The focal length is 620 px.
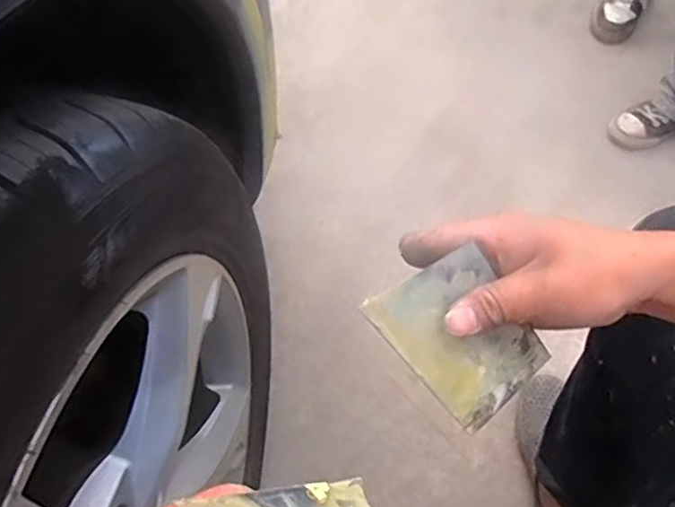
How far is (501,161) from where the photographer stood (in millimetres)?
1317

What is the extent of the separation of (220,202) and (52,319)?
0.785ft

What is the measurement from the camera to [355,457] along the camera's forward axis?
93.8cm

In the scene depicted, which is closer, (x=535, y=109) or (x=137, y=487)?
(x=137, y=487)

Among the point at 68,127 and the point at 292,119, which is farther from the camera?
the point at 292,119

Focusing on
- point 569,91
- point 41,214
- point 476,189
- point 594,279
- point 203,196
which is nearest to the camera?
point 41,214

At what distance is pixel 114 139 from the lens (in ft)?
1.224

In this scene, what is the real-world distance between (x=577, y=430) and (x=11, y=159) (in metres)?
0.619

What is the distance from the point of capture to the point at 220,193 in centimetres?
52.0

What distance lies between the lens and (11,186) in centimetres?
29.8

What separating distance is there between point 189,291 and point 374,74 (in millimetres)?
1088

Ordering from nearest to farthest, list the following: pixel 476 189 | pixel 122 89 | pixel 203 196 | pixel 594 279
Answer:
pixel 594 279
pixel 203 196
pixel 122 89
pixel 476 189

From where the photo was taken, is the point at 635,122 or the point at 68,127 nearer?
the point at 68,127

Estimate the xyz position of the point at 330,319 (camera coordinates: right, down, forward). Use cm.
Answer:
(-1.2, 11.4, 107.0)

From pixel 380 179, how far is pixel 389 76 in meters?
0.329

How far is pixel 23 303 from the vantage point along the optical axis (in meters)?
0.285

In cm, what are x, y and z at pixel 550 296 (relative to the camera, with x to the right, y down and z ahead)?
(11.8, 2.4, 34.0)

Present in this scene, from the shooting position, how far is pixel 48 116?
1.178 ft

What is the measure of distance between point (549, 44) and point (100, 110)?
1.348 meters

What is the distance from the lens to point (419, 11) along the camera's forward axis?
1.588 metres

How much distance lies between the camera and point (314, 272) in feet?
3.678

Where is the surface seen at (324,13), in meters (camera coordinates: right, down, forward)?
(-0.033, -0.612, 1.629)

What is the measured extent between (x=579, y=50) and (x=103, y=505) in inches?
56.16
